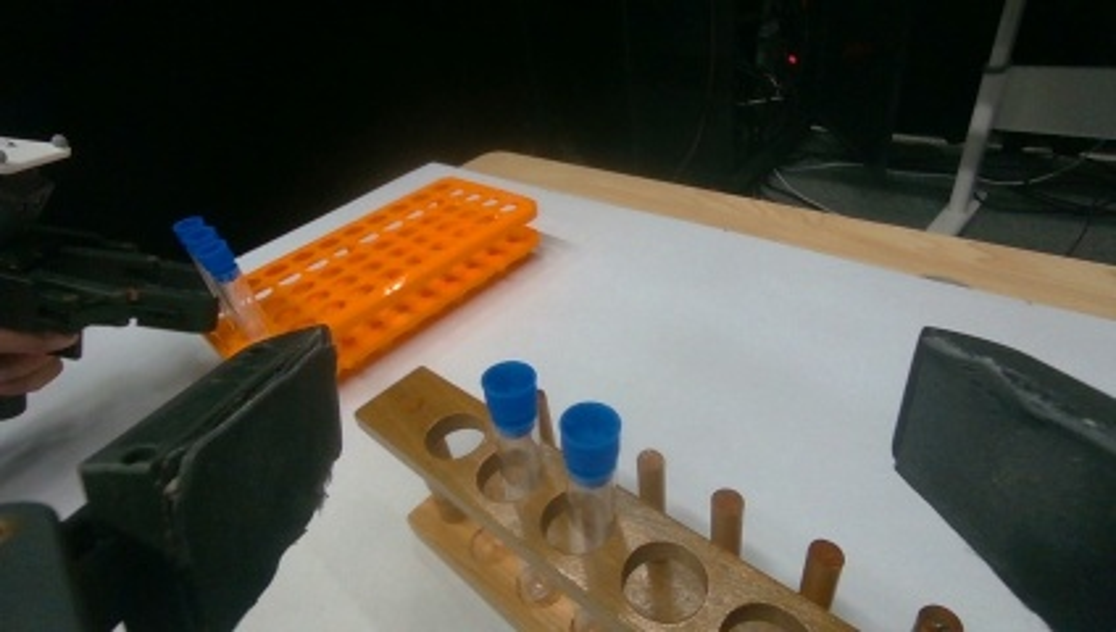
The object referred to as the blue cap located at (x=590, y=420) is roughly 0.8 inches long.
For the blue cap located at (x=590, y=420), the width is 0.5 inches.
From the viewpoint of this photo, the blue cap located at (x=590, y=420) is 6.0 inches away.
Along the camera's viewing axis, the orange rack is 15.7 inches out.
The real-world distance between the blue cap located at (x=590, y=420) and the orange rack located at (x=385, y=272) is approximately 11.2 inches.
